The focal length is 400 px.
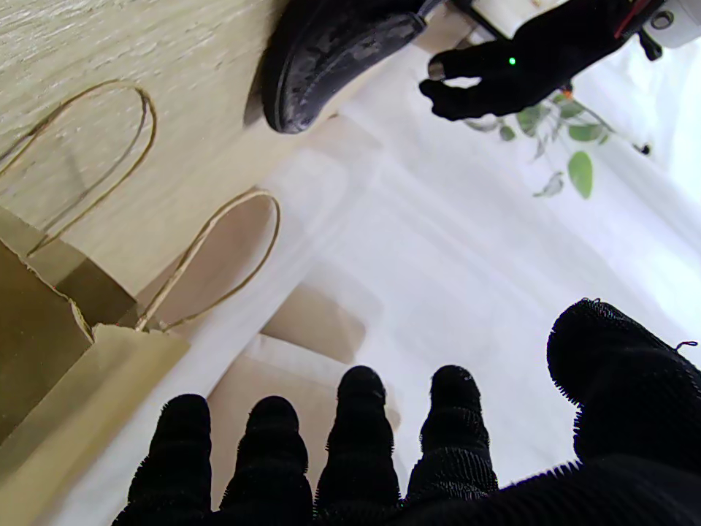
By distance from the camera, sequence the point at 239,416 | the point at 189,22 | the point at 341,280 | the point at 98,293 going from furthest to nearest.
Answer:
the point at 341,280 > the point at 239,416 > the point at 98,293 > the point at 189,22

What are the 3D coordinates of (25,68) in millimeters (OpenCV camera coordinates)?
(-134, -80, 166)

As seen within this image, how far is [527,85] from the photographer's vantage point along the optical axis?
325 mm

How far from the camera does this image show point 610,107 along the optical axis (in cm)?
108.9

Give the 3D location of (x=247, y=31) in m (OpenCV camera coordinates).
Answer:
(-0.074, -0.166, 0.288)

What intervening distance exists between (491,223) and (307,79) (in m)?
0.476

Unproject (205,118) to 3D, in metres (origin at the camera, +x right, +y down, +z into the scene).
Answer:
(-0.117, -0.117, 0.328)

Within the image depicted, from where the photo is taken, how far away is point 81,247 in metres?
0.308

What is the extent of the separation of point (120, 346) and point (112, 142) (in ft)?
0.489

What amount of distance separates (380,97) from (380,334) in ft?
1.532

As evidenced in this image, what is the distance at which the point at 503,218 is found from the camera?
72.9 centimetres

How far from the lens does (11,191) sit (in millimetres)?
208

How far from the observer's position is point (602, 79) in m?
1.167

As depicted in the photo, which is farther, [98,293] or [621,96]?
[621,96]

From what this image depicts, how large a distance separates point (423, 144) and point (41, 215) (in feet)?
2.086

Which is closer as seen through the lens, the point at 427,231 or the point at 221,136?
the point at 221,136

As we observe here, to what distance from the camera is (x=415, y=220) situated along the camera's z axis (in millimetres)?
678

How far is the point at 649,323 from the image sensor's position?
70.5 centimetres

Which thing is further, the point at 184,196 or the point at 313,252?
the point at 313,252

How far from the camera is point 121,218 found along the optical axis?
328 millimetres

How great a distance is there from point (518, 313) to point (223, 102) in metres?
0.542

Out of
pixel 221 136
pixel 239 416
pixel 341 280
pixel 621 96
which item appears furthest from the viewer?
pixel 621 96

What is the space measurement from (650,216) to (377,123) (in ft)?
2.024
